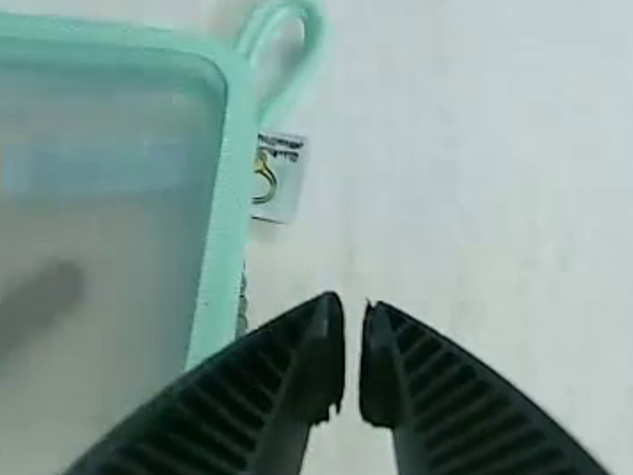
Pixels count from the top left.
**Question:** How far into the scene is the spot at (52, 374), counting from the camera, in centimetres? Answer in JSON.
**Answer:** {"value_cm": 25.0}

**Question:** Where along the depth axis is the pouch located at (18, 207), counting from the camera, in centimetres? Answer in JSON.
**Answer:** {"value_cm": 26.1}

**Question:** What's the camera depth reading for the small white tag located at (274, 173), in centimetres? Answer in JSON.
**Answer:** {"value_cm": 27.1}

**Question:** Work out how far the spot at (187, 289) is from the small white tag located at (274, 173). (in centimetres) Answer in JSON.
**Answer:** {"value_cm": 4.8}

